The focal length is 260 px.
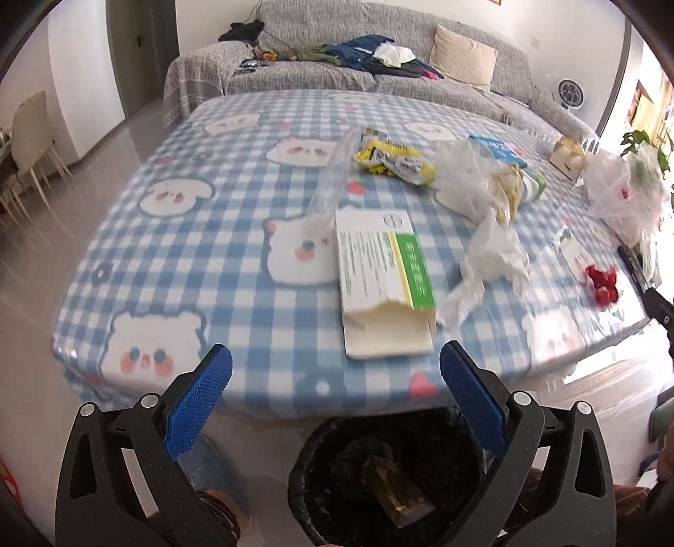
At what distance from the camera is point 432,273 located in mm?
200

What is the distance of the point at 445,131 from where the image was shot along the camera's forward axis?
38.6 centimetres

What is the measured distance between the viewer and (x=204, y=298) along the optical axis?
174 millimetres

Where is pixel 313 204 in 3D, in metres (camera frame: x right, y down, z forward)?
(-0.020, -0.068, 0.237)

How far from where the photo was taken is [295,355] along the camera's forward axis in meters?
0.156

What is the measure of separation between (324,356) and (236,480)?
0.540 metres

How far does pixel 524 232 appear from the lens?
0.244 metres

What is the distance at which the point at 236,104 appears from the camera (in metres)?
0.416

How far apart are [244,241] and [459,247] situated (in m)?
0.191

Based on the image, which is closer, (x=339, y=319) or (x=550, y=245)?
(x=339, y=319)

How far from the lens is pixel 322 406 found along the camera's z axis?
5.74 inches

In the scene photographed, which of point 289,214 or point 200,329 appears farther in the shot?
point 289,214

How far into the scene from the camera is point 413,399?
0.151 m

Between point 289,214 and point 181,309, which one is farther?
point 289,214

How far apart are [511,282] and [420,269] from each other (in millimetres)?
108

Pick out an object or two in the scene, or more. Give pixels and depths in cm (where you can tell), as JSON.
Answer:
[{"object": "black-lined bin", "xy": [379, 476]}, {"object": "checked tablecloth", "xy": [190, 261], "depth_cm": 19.2}]

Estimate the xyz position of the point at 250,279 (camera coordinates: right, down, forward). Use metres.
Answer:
(-0.062, 0.002, 0.186)

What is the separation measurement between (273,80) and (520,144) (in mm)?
912
